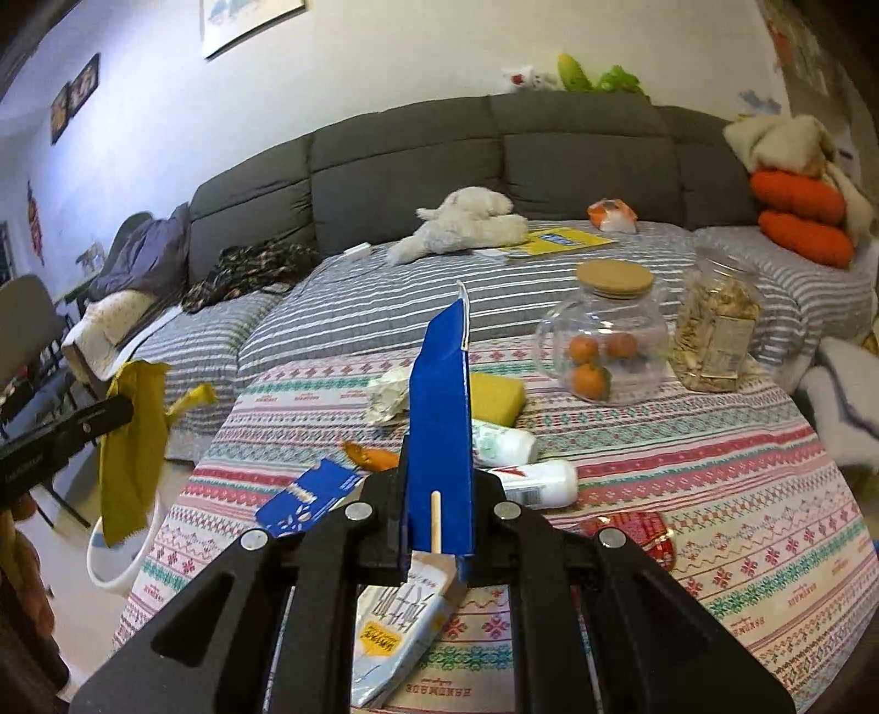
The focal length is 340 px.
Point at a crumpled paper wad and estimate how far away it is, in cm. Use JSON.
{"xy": [391, 394], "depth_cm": 35.1}
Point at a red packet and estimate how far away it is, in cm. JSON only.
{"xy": [640, 530], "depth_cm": 16.6}
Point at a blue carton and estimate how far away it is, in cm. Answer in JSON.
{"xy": [440, 418], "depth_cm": 8.6}
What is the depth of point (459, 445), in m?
0.08
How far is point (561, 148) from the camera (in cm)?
77.4
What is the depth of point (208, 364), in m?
0.55
